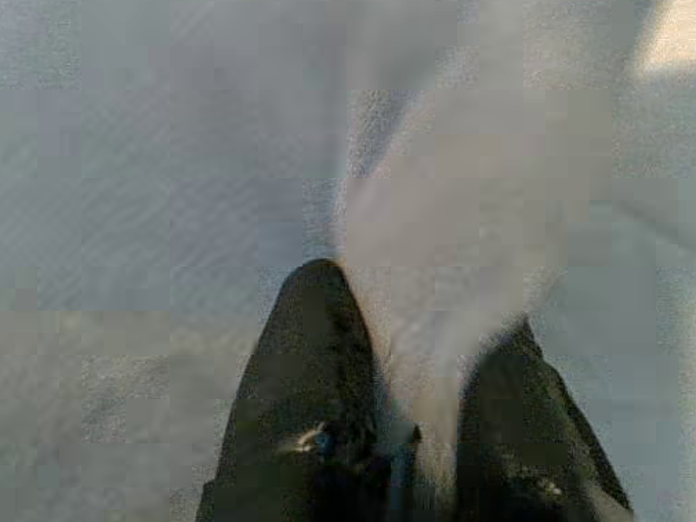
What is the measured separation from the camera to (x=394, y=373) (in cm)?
6.7

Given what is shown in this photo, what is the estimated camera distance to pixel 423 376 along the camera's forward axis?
6.7 centimetres

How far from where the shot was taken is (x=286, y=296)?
70 millimetres

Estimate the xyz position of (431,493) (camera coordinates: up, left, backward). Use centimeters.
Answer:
(-2.7, -1.0, -6.6)

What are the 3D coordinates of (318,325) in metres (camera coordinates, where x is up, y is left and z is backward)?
(-0.008, 0.004, -0.071)

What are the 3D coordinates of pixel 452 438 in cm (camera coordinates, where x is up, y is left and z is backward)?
(-2.0, -1.2, -6.5)

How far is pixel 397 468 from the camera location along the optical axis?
0.07 meters

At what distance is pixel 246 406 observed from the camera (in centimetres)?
6.5

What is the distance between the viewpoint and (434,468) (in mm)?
66

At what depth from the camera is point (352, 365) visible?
0.221 ft

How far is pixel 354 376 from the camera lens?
2.59 inches

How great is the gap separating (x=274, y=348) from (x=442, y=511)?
0.090 feet

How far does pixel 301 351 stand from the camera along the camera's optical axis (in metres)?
0.07
